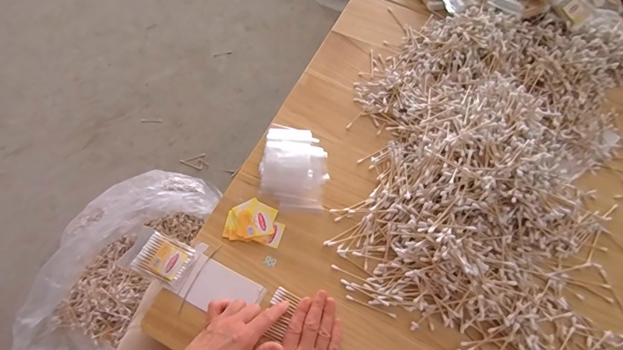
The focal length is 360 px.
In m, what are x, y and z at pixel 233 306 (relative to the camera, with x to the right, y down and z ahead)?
(-0.099, 0.165, 0.447)

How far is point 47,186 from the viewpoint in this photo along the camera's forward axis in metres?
1.057

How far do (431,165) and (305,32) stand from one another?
105.9cm

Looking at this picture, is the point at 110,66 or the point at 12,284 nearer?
the point at 12,284

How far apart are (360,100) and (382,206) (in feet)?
0.659

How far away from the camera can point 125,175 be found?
1.065m

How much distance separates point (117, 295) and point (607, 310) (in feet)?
2.870

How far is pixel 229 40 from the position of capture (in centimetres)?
134.9

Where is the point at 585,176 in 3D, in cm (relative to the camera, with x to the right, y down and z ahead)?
(43.0, 0.2, 59.2)

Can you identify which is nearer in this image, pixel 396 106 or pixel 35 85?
pixel 396 106

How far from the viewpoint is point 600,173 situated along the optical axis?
0.595 m

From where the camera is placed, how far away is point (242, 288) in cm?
47.9

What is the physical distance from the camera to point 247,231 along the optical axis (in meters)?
0.504

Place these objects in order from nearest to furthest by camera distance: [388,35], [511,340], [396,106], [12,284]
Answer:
[511,340], [396,106], [388,35], [12,284]

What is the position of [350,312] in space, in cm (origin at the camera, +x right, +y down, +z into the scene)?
(5.0, 18.1, 47.8)

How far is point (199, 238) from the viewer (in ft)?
1.672

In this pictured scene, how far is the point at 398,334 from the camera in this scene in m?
0.467

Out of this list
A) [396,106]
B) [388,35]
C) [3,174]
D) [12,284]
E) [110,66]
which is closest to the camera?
[396,106]

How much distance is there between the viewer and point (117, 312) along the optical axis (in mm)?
775

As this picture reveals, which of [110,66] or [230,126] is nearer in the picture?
[230,126]

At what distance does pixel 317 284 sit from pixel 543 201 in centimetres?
33.4

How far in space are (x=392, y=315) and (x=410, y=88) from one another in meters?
0.367

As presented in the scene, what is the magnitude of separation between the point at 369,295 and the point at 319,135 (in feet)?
0.851
